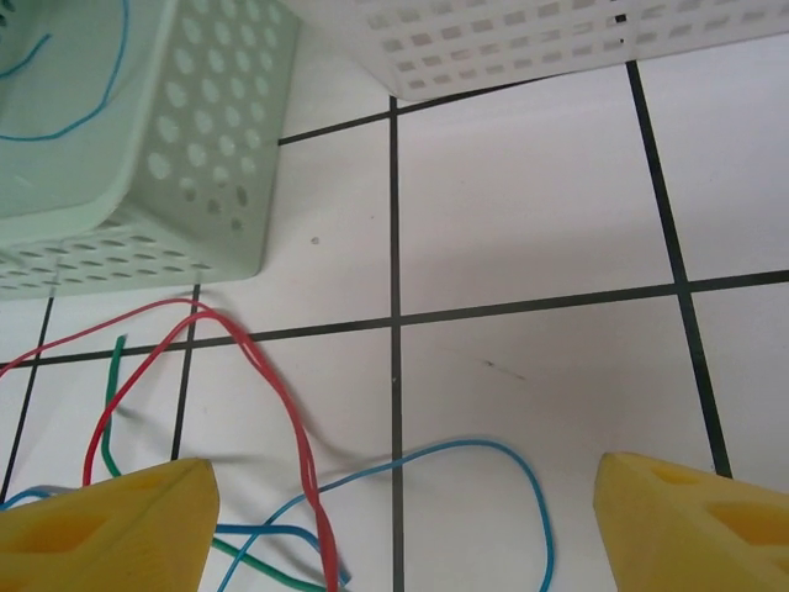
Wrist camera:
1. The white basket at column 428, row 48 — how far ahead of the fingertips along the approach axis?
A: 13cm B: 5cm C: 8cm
A
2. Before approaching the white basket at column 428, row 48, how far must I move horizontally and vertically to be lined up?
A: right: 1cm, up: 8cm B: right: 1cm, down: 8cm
A
